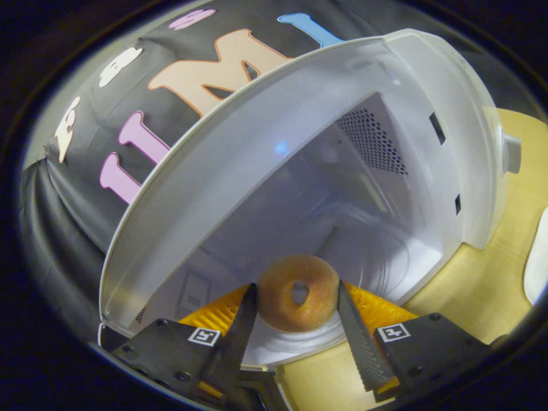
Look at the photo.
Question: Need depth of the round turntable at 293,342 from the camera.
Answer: approximately 16.1 cm

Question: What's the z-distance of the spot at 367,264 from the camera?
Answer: approximately 18.7 cm

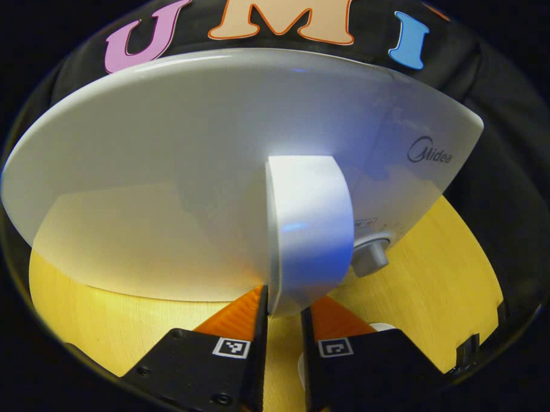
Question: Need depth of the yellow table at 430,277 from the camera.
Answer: approximately 20.7 cm

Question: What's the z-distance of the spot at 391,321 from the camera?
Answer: approximately 17.0 cm

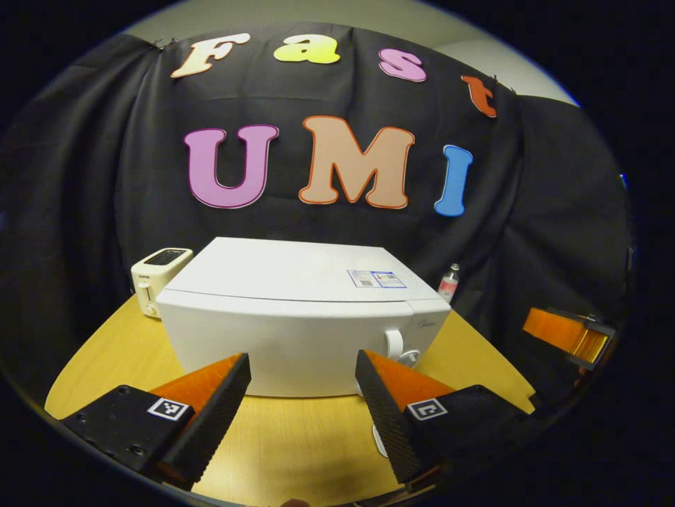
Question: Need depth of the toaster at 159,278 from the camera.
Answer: approximately 41.2 cm

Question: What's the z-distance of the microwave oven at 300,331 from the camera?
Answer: approximately 24.5 cm

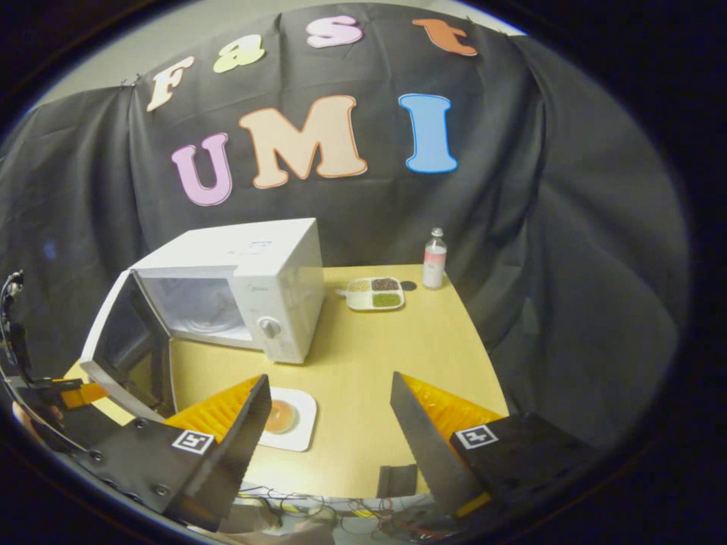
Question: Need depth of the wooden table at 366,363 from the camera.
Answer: approximately 46.0 cm

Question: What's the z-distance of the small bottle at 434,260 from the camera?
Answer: approximately 63.5 cm

